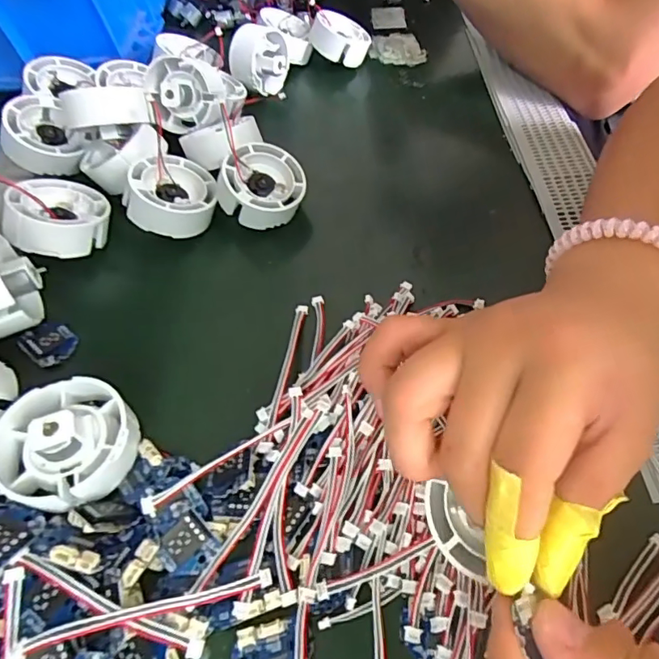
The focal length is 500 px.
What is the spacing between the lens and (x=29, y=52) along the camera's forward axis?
42.5 centimetres

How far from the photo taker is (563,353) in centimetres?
13.9

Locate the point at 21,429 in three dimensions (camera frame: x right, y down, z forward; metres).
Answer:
(-0.137, 0.042, 0.261)

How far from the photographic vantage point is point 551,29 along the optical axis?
1.214 feet

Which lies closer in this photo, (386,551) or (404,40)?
(386,551)

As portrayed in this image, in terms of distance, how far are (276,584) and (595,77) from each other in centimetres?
42.3

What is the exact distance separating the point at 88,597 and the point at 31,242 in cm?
19.7

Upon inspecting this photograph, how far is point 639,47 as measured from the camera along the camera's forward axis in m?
0.349

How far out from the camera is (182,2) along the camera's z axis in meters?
0.498

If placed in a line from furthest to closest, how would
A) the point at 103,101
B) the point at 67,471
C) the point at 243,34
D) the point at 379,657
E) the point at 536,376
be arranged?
1. the point at 243,34
2. the point at 103,101
3. the point at 67,471
4. the point at 379,657
5. the point at 536,376

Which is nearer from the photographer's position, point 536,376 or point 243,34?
point 536,376

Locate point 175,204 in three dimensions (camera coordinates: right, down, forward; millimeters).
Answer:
(-93, -81, 324)

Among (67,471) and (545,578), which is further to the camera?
(67,471)

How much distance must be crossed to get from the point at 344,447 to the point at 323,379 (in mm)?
38

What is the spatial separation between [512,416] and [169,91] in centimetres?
33.2

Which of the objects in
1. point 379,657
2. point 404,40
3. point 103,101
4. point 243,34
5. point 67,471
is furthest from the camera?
point 404,40

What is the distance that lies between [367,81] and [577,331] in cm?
39.5

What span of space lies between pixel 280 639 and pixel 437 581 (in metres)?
0.065

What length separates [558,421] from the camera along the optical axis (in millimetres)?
138

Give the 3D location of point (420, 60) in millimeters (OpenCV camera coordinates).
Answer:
(89, -262, 452)

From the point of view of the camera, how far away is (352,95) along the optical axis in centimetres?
47.3

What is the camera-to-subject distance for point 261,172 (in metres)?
0.338

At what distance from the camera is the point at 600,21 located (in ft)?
1.150
